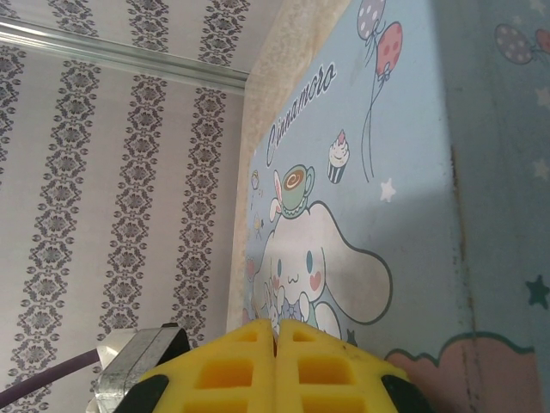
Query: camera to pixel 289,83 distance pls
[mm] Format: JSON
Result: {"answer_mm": 427}
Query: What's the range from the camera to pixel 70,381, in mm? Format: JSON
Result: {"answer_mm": 614}
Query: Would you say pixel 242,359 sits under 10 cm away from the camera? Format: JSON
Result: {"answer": true}
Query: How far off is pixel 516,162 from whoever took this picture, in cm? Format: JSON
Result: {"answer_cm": 6.8}
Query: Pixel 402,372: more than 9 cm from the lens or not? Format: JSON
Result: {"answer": false}
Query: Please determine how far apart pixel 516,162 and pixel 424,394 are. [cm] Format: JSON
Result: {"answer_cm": 5.0}
